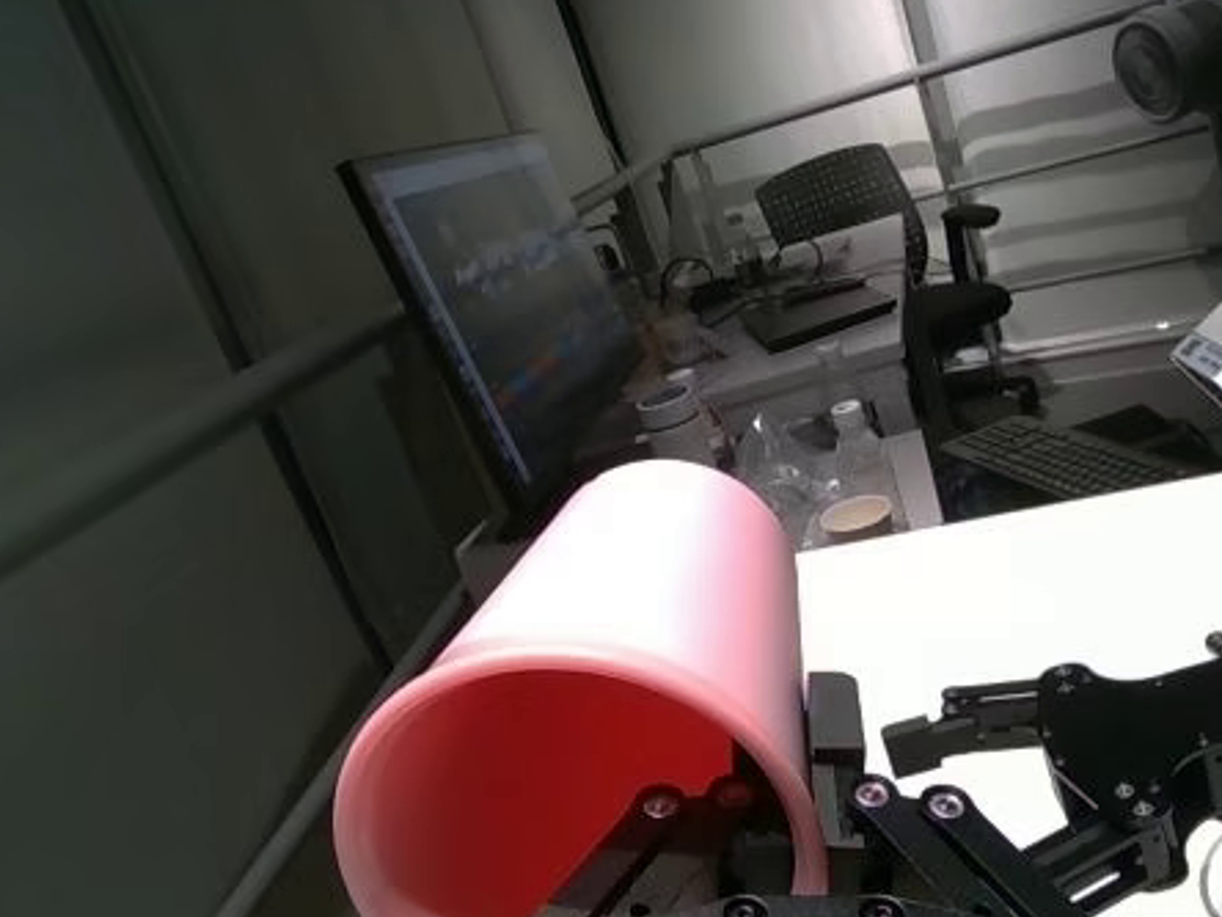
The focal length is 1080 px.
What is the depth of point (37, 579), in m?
0.98
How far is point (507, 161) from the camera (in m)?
1.42
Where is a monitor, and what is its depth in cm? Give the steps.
Location: (474, 224)
Endpoints: (436, 149), (583, 436)
Apparent size = sqrt((583 - 436)**2 + (436 - 149)**2) = 322 px
Real size ~ 36.3 cm
Distance = focal length * real size / apparent size = 1080 * 36.3 / 322 = 121.8 cm
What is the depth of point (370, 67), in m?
1.94
